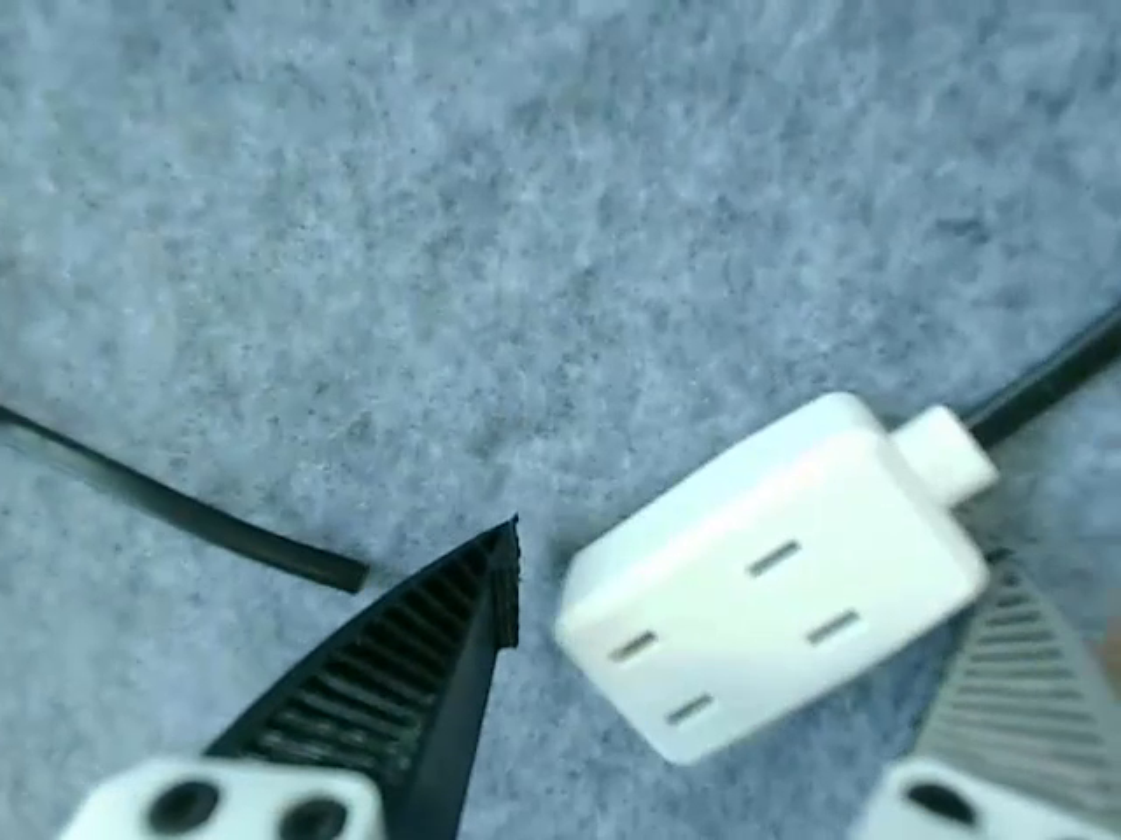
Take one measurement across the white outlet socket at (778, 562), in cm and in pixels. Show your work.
Physical size ≈ 3.2 cm
Endpoints: (711, 461), (855, 676)
Size in the image = √((855 - 711)² + (676 - 461)²) = 259 px
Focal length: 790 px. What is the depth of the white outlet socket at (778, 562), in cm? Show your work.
Distance = focal length × physical size / size in the image = 790 × 3.2 / 259 = 9.8 cm
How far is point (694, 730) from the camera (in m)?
0.109
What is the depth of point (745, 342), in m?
0.100
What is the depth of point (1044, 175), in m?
0.084
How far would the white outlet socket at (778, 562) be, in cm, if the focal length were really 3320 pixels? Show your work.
Distance = focal length × physical size / size in the image = 3320 × 3.2 / 259 = 41.0 cm
